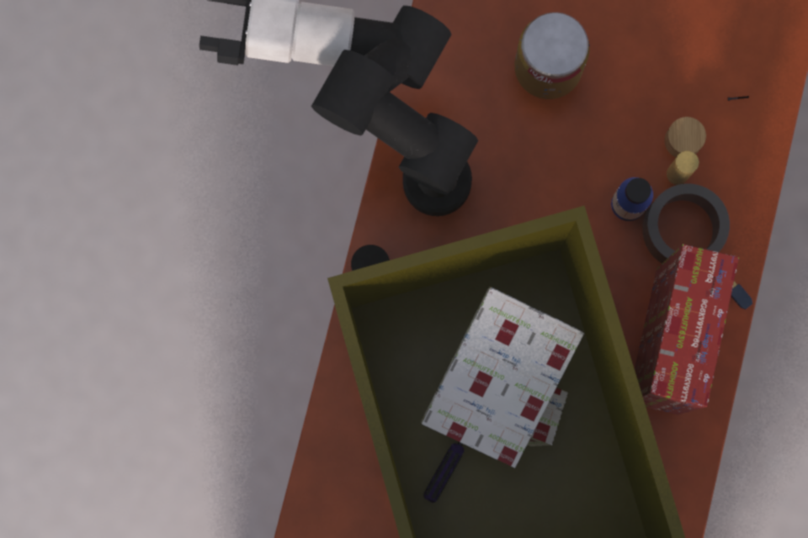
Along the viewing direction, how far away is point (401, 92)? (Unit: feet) 6.7
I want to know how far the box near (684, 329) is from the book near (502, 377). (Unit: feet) 0.7
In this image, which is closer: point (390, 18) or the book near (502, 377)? book near (502, 377)
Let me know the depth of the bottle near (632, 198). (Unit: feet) 6.3
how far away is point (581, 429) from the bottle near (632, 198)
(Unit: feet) 1.0
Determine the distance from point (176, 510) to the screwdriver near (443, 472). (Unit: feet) 2.6
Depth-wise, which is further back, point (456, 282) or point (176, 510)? point (176, 510)
